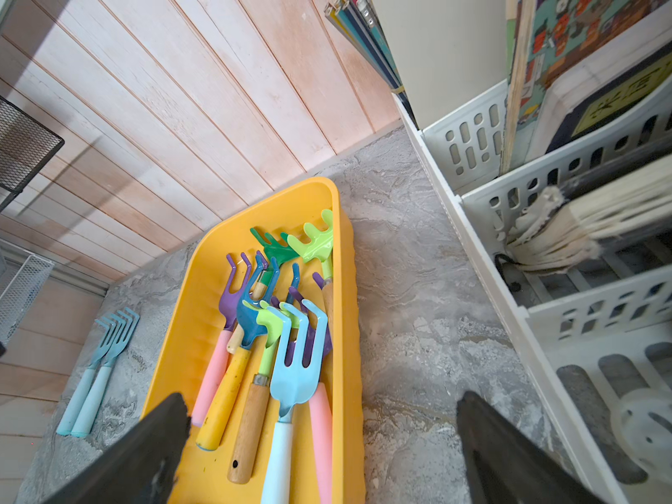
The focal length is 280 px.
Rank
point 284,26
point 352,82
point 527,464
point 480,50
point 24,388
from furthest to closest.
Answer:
point 24,388 → point 352,82 → point 284,26 → point 480,50 → point 527,464

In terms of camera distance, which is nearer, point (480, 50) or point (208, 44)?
point (480, 50)

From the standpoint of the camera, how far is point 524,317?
0.146m

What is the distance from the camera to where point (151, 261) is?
69.3cm

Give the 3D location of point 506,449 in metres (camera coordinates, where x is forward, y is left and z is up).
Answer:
(0.070, -0.041, -0.044)

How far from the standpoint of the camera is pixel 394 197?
1.154 feet

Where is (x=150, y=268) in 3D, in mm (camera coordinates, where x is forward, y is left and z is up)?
(671, 455, -36)

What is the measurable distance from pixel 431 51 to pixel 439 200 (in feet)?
0.460

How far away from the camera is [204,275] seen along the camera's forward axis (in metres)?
0.402

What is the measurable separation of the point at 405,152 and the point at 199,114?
32.2 cm

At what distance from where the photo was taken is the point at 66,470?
1.537 feet

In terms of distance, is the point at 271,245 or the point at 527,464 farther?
the point at 271,245

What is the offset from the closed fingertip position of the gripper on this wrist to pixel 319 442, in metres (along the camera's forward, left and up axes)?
(0.137, 0.011, -0.096)

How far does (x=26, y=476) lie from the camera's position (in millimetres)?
539

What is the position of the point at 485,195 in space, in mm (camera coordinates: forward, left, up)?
(196, -101, 36)

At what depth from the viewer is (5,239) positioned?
593mm

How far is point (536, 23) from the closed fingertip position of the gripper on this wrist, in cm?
16.1

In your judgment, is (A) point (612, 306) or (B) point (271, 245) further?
(B) point (271, 245)

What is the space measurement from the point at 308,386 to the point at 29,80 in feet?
1.787

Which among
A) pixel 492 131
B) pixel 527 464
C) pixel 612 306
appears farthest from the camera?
pixel 492 131

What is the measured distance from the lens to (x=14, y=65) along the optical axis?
0.362 meters

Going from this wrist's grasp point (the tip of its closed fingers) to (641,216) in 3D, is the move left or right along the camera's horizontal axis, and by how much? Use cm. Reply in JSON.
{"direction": "right", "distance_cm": 10.8}

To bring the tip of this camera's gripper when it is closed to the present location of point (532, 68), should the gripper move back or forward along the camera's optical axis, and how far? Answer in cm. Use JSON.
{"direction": "forward", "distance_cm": 4.1}

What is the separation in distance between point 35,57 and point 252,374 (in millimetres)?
485

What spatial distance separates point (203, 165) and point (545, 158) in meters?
0.506

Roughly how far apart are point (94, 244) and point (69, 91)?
1.191 ft

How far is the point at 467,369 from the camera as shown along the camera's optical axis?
22.8 cm
